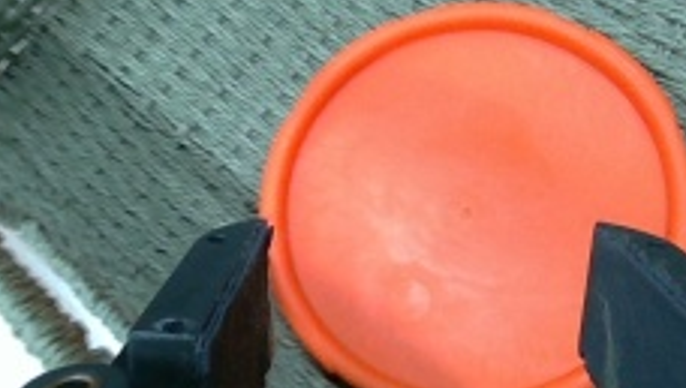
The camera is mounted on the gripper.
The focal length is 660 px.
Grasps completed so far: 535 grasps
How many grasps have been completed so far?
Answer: 535 grasps.
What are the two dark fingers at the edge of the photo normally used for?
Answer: Gripping and picking up objects.
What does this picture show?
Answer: A close view of a round orange plate-like object on a grey-green woven surface, with two dark gripper fingers reaching in from the bottom.
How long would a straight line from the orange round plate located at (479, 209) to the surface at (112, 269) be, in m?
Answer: 0.141 m
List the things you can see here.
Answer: An orange round plate or disc, two dark gripper fingers and a grey-green woven surface.
